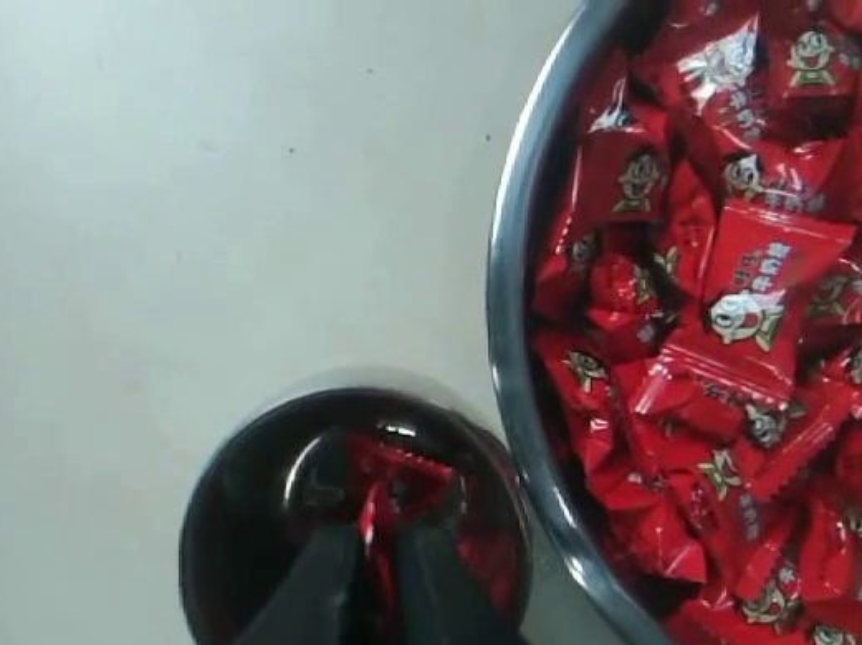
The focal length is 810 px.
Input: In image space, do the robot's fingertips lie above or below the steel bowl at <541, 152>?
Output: below
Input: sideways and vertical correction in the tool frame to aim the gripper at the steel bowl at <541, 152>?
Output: right by 3.9 centimetres / up by 5.1 centimetres
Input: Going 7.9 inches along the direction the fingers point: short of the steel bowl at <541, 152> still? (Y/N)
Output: N
